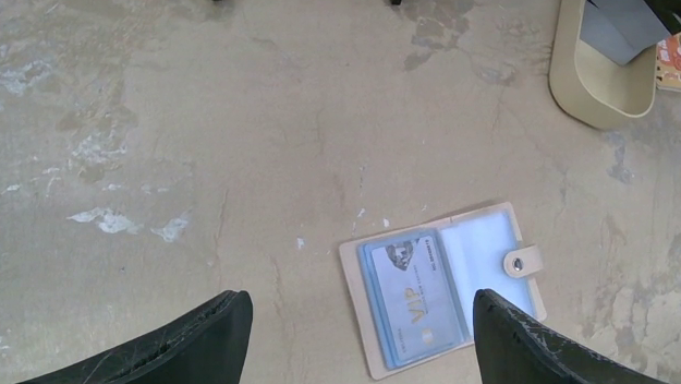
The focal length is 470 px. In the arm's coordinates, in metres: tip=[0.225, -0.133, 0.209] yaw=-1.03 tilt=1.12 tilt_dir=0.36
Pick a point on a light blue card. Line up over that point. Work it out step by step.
Light blue card: pixel (412, 299)
Where the gripper would land: (273, 323)
Error right in the image ≈ 0.103 m
Error up in the image ≈ 0.020 m
Image right, in the arm's axes = (cos(yaw), sin(yaw)) = (cos(-1.03), sin(-1.03)) = (0.515, -0.857)
Image up, in the arm's axes = (-sin(yaw), cos(yaw)) = (0.857, 0.515)
Move = error right × image right + error up × image up = 0.103 × (0.515, -0.857) + 0.020 × (0.857, 0.515) = (0.070, -0.078) m
Target = tip + move = (0.225, -0.133) + (0.070, -0.078) = (0.295, -0.211) m
Length of the move = √(0.070² + (-0.078)²) = 0.105 m
Lined up before the move (within 0.02 m)? 0.105 ≥ 0.02, so no
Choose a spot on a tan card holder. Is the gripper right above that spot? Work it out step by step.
Tan card holder: pixel (486, 253)
Where the gripper would land: (273, 323)
Error right in the image ≈ 0.163 m
Error up in the image ≈ 0.057 m
Image right, in the arm's axes = (cos(yaw), sin(yaw)) = (cos(-1.03), sin(-1.03)) = (0.515, -0.857)
Image up, in the arm's axes = (-sin(yaw), cos(yaw)) = (0.857, 0.515)
Move = error right × image right + error up × image up = 0.163 × (0.515, -0.857) + 0.057 × (0.857, 0.515) = (0.133, -0.110) m
Target = tip + move = (0.225, -0.133) + (0.133, -0.110) = (0.358, -0.243) m
Length of the move = √(0.133² + (-0.110)²) = 0.173 m
Lined up (within 0.02 m)? 0.173 ≥ 0.02, so no
